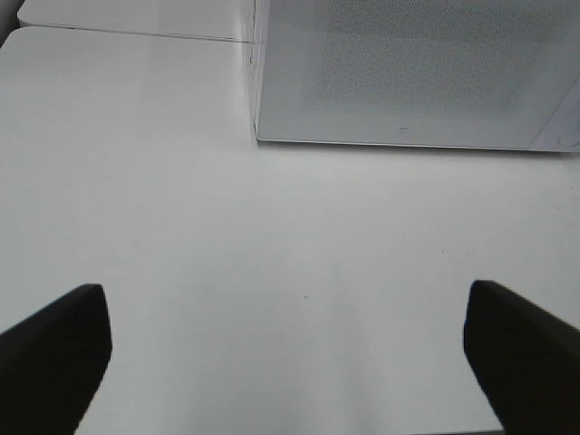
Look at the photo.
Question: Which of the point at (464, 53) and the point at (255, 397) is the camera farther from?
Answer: point at (464, 53)

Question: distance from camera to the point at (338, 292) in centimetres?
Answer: 42.0

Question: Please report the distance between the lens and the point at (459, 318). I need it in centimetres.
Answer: 41.3

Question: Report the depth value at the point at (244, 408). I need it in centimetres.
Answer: 34.3

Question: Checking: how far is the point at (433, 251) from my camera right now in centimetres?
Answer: 46.1

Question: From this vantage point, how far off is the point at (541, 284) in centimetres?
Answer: 44.7

